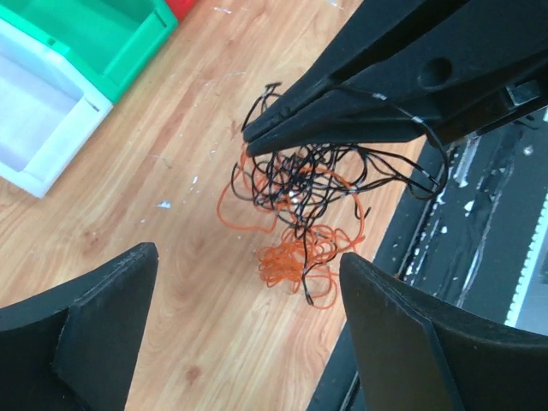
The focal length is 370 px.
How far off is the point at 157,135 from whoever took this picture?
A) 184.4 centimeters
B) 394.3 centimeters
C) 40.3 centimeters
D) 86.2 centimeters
C) 40.3 centimeters
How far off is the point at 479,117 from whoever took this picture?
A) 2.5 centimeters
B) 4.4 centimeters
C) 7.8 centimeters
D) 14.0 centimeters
D) 14.0 centimeters
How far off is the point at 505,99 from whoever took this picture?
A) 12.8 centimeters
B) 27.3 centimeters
A) 12.8 centimeters
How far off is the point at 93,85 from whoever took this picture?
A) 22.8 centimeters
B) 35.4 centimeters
B) 35.4 centimeters
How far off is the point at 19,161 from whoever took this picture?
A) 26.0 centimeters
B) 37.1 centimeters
B) 37.1 centimeters
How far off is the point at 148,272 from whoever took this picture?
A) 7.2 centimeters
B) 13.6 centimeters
B) 13.6 centimeters
